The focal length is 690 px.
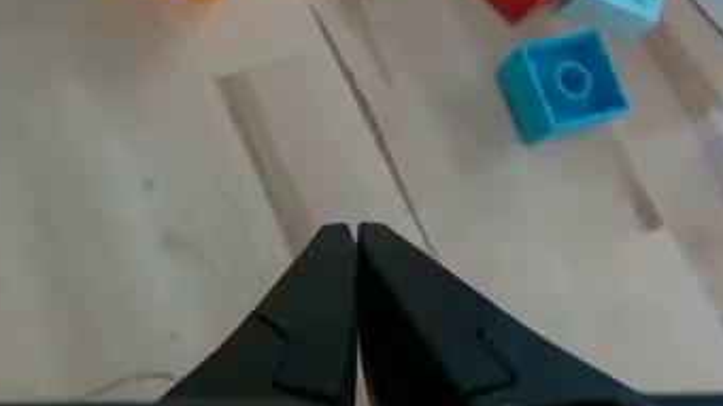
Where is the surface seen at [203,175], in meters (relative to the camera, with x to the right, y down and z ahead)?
(-0.053, -0.009, 0.228)

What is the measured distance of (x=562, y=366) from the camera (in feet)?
0.216

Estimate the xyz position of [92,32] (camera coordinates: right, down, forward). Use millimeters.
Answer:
(-93, -59, 229)

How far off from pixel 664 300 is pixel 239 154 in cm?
15.9

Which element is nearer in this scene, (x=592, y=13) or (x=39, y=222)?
(x=39, y=222)

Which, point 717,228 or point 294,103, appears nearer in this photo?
point 294,103

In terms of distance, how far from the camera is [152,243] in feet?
0.721

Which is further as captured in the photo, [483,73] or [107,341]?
[483,73]

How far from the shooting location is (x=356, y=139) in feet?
0.799

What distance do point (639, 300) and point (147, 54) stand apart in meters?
0.193

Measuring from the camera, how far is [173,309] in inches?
8.56

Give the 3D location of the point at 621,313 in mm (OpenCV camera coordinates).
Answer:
(90, 38, 252)

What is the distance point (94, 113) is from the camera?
224mm

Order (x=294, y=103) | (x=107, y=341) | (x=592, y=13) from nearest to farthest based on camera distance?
(x=107, y=341)
(x=294, y=103)
(x=592, y=13)

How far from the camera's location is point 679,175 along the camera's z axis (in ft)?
0.887

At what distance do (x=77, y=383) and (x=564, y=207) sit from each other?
17.4cm

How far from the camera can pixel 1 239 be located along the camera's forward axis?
0.209 m

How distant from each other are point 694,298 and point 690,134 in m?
0.063

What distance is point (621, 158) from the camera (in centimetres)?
26.6

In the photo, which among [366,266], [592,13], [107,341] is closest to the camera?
[366,266]

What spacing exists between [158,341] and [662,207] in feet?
0.609

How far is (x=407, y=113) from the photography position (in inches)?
9.85

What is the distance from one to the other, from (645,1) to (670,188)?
2.76 inches
